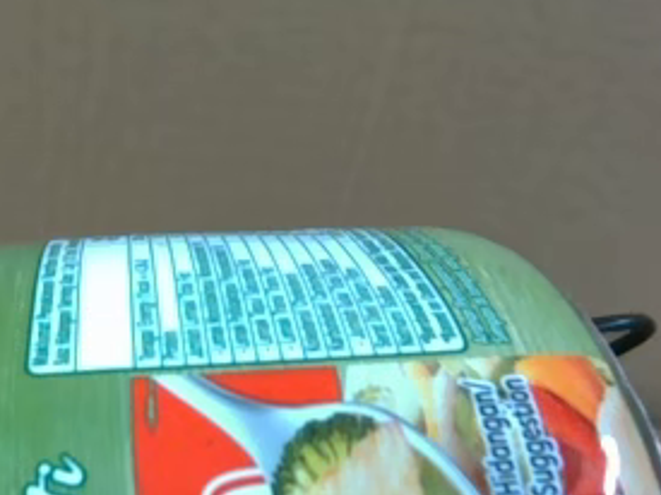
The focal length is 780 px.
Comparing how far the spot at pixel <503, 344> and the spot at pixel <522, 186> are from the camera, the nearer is the spot at pixel <503, 344>.
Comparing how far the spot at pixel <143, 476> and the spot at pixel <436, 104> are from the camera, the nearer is the spot at pixel <143, 476>.
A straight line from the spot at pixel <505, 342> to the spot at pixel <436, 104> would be 16.8cm long.
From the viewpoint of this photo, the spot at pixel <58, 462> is 6.0cm away.
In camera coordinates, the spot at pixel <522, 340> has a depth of 7.6cm.
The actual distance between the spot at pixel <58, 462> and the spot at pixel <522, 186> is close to 21.8cm.
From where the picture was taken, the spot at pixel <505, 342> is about 7.6cm away.
